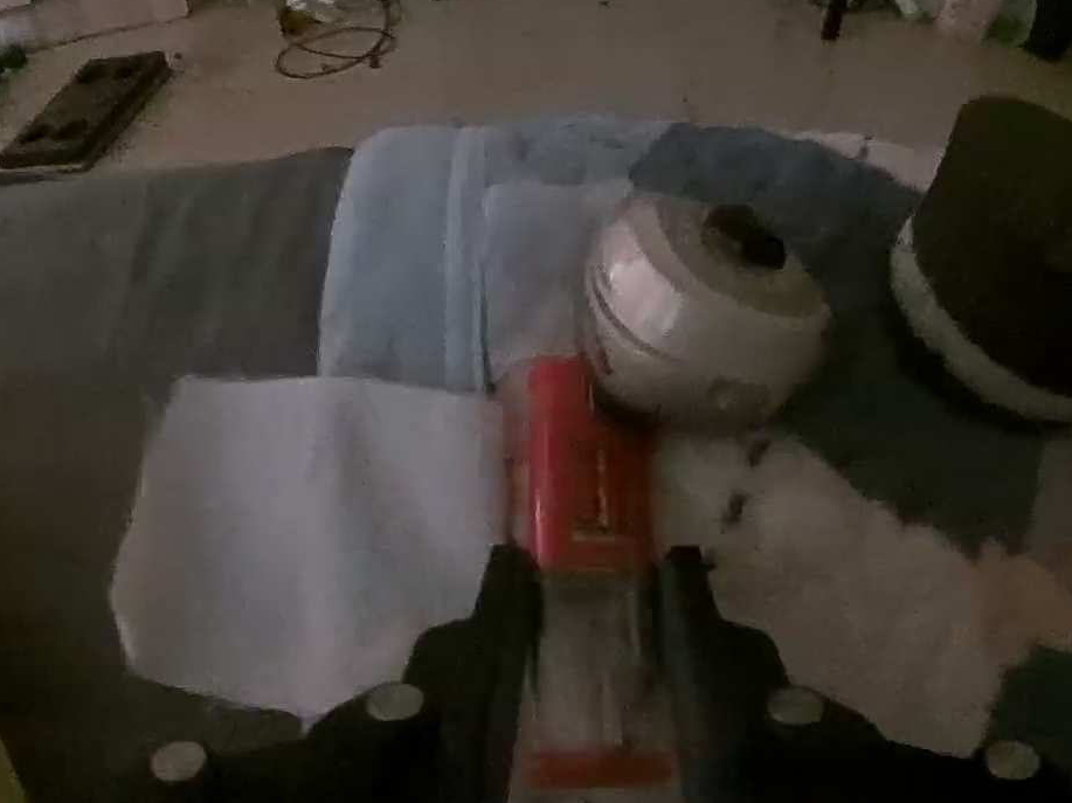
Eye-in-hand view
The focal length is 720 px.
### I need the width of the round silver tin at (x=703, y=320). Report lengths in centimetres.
Something like 4.7 centimetres.

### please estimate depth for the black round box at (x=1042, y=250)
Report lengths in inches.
That's 4.1 inches.

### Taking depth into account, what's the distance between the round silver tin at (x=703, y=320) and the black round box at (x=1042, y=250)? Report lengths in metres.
About 0.064 metres apart.

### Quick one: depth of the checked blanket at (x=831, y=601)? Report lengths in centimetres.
About 12.8 centimetres.

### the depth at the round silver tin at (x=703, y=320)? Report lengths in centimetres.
Close to 12.4 centimetres.

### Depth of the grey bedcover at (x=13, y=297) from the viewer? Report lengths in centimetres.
Looks like 16.3 centimetres.

